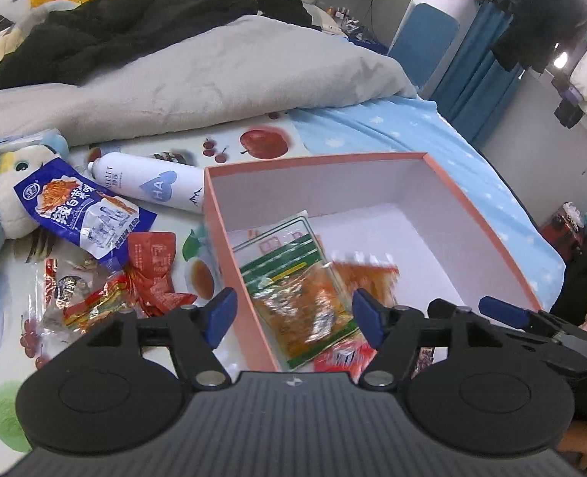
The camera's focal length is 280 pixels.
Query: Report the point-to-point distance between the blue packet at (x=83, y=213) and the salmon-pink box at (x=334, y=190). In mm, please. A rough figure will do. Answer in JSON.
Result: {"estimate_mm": 324}
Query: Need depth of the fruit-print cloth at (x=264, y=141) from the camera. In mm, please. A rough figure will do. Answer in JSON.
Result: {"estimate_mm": 486}
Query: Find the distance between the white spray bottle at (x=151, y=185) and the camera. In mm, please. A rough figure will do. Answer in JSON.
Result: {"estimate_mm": 323}
